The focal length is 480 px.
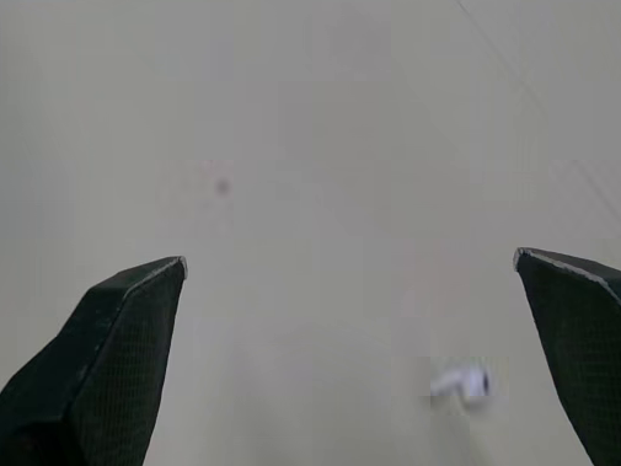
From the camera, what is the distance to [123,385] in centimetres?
7.0

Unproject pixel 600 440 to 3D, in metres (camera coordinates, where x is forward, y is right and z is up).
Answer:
(0.074, 0.045, -0.032)

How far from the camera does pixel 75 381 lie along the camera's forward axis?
6.0 cm

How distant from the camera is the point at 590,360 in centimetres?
7.6

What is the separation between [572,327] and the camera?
81 millimetres

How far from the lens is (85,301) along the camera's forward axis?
0.073 meters

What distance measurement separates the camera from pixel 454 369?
20.4 centimetres

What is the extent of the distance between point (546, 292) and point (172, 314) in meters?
0.073

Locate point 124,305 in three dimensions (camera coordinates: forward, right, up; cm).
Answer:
(7.3, -2.8, -1.1)

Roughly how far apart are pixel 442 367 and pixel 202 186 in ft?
0.484

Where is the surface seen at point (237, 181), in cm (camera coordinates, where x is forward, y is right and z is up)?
(25.8, -3.9, 2.8)

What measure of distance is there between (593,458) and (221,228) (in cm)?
19.2

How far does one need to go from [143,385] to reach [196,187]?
0.185 metres

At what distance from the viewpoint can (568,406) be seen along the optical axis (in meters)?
0.083

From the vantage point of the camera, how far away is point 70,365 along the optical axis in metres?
0.062

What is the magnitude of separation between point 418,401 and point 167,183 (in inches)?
6.36

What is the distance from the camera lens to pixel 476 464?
183 millimetres
